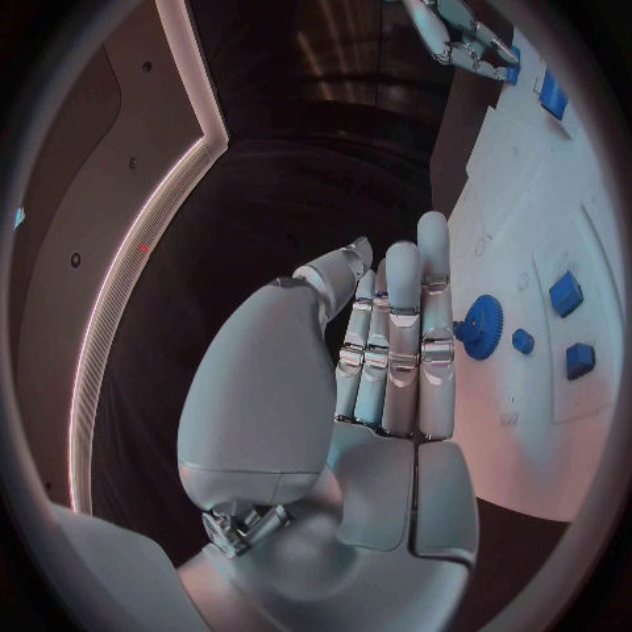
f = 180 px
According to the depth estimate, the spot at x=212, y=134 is 888 mm from the camera.
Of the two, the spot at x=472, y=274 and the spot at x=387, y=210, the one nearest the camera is the spot at x=472, y=274.
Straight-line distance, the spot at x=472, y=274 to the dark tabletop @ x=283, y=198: 834 mm.
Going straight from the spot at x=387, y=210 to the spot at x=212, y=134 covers 1268 mm.
